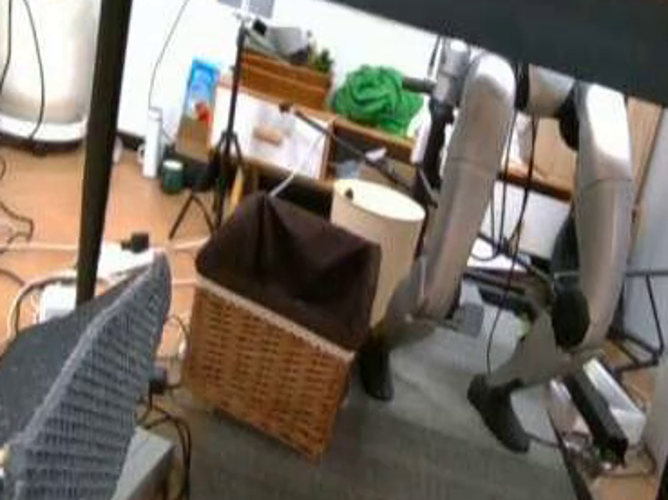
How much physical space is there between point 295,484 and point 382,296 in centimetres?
49.6

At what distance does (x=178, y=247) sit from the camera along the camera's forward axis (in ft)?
6.630

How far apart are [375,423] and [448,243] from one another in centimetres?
34.3

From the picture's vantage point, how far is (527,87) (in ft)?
3.719

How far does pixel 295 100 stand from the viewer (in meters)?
2.392

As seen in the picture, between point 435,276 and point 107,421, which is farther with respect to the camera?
point 435,276

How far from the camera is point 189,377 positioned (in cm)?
112.0

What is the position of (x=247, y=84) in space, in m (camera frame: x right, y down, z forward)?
(-0.344, -0.499, 2.393)

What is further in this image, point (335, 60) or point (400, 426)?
point (335, 60)

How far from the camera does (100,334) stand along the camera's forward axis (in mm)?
86

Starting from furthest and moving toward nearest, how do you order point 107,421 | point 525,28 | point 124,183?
point 124,183 > point 525,28 > point 107,421

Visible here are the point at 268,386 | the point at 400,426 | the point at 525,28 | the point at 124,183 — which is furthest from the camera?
the point at 124,183

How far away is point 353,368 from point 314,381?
0.341 meters

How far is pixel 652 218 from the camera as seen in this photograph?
7.205 ft

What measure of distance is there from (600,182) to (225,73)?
1.706 metres

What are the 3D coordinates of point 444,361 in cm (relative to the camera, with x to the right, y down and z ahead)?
(29.6, 22.1, 154.4)

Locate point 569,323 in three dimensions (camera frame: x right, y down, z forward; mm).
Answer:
(471, 109, 1146)

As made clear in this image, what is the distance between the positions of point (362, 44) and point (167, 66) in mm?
892

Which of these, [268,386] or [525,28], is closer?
[525,28]

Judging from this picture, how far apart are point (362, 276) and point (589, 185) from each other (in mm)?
525

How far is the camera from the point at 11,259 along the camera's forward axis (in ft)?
5.558

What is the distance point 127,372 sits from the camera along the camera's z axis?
0.095 m

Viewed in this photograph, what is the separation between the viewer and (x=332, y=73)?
242.3cm
